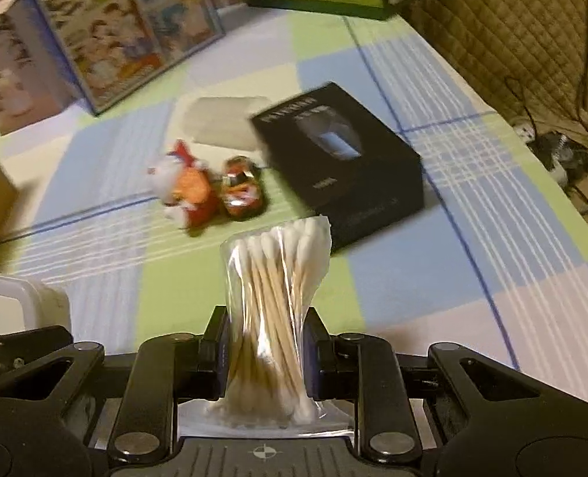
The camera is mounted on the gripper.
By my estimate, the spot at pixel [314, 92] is thirteen inches from the camera.
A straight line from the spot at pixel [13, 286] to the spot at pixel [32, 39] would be eighteen inches long.
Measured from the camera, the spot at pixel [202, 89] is nineteen inches away.
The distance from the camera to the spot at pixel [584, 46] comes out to twenty-seven inches.
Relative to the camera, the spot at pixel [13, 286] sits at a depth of seven inches.
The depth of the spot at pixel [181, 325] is eleven inches.
